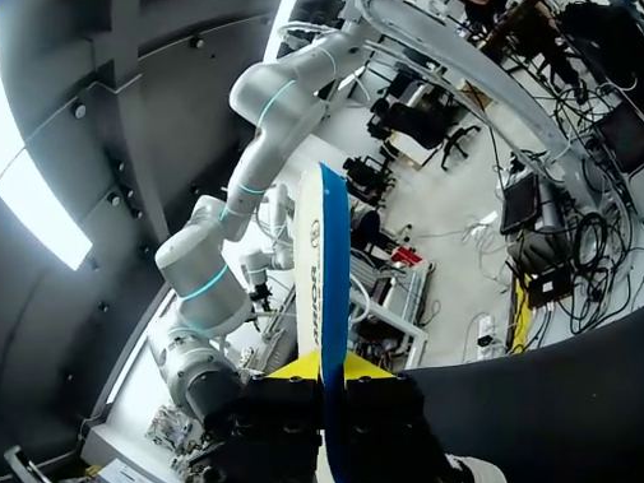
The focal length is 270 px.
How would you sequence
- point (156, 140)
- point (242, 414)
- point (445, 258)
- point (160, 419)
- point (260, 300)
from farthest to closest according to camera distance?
point (160, 419)
point (156, 140)
point (445, 258)
point (260, 300)
point (242, 414)

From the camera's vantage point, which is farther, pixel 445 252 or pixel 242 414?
pixel 445 252

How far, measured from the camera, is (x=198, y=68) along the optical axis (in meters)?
2.770

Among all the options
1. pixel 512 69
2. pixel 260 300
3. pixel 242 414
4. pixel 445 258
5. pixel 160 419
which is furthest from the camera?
pixel 160 419

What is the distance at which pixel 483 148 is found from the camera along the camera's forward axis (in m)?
2.184

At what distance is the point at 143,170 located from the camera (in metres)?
2.544

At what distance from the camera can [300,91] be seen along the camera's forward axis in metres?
0.453

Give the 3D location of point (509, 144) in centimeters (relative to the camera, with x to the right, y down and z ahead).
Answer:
(67.1, -36.3, 75.9)

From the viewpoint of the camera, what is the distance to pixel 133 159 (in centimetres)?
226.6

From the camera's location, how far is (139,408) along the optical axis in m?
3.124

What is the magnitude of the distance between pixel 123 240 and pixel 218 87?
104.38 inches

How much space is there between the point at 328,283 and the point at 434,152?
420.6 centimetres

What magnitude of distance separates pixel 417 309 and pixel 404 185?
3.018m

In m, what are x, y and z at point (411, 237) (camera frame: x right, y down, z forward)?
(0.961, -0.048, 2.806)

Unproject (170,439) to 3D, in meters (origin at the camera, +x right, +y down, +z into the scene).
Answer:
(-2.596, 3.238, 3.052)

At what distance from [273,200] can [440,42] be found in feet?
3.691

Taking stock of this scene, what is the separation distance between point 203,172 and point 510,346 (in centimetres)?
481.2

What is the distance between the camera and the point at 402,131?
108.35 inches

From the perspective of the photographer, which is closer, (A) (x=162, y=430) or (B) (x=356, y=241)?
(B) (x=356, y=241)

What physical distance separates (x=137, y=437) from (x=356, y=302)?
4.656m

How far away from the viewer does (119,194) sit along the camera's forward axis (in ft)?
8.813

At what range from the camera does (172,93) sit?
2672mm

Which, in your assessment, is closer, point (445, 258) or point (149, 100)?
point (445, 258)
